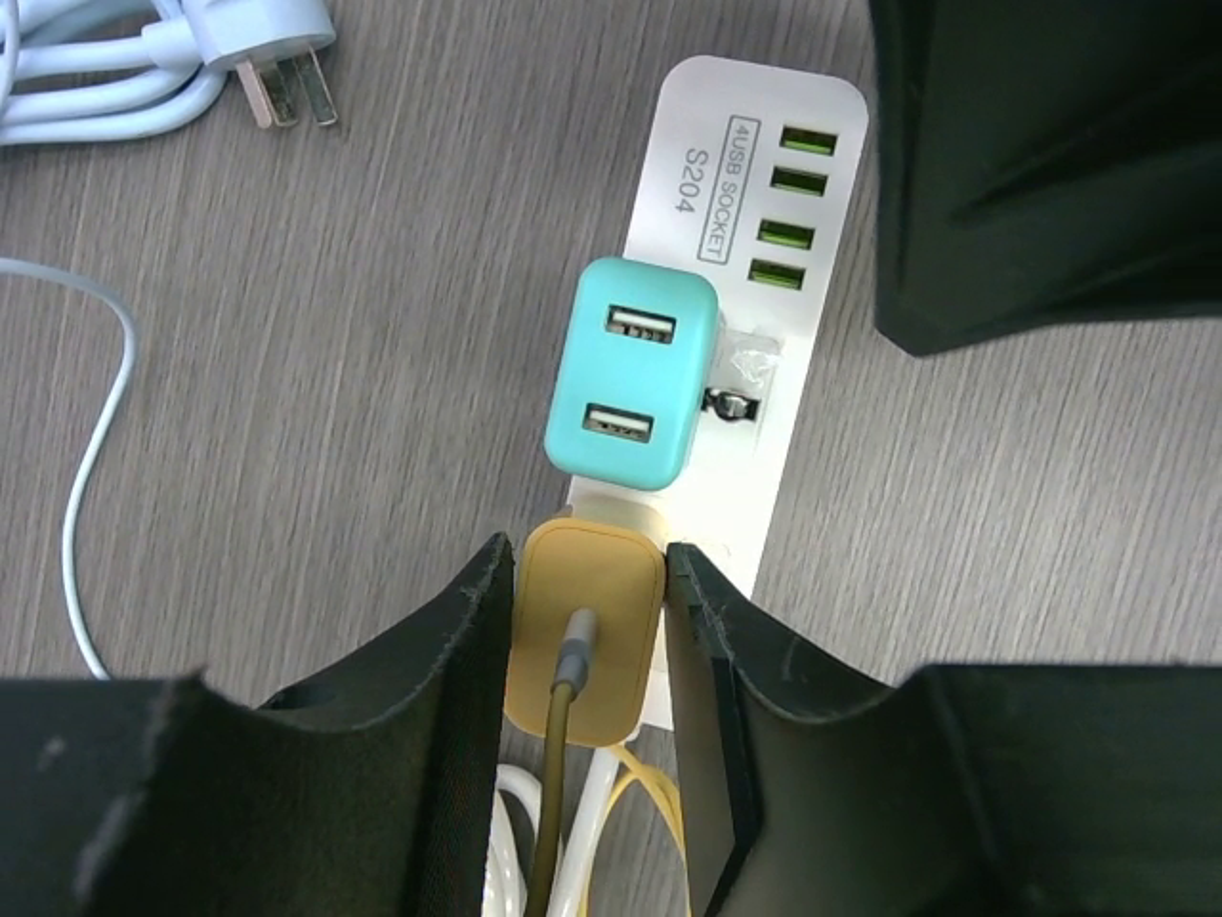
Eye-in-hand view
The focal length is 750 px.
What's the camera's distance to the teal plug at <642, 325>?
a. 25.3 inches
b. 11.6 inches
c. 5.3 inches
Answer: c
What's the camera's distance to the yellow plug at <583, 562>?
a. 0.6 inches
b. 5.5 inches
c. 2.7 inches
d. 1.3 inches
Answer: b
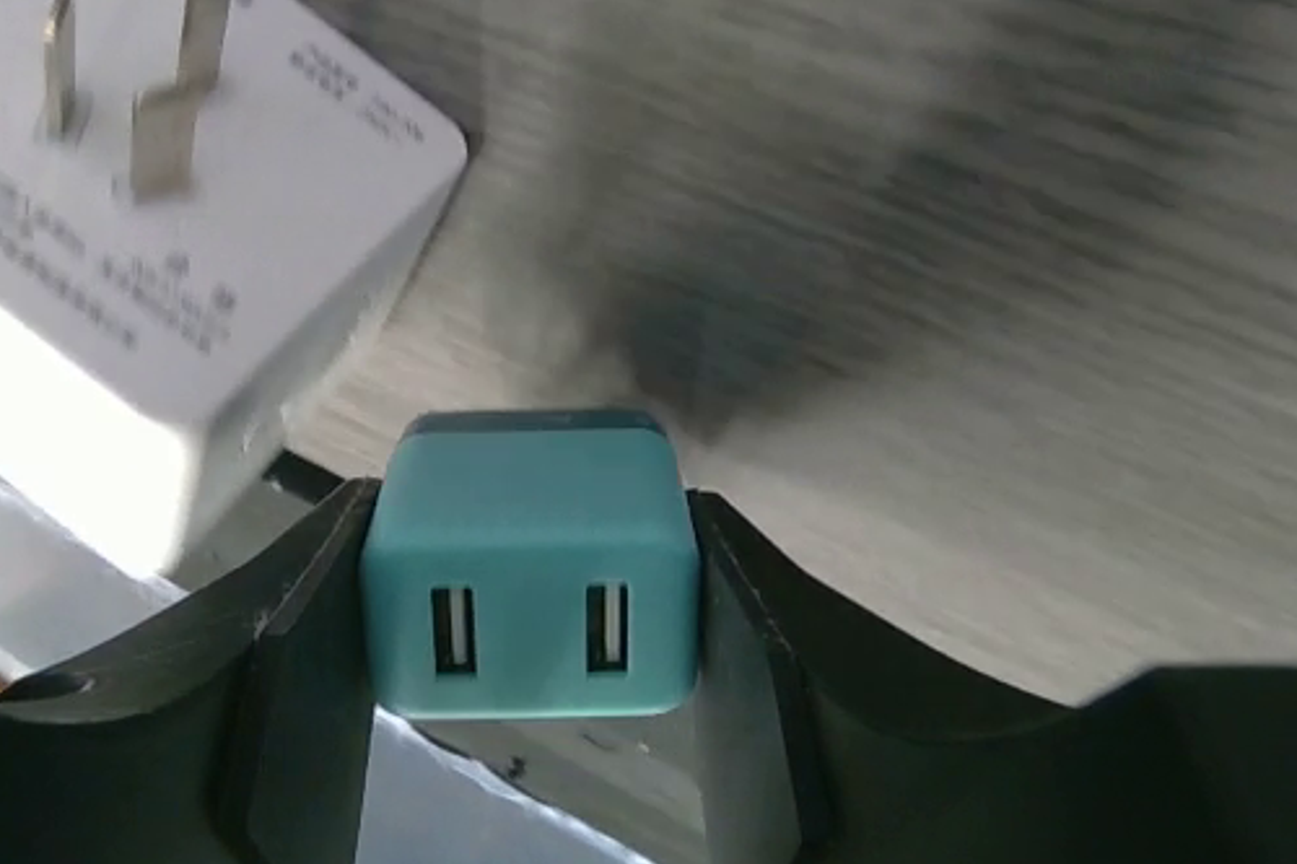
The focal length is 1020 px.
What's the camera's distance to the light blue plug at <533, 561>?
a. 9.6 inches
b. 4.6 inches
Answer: b
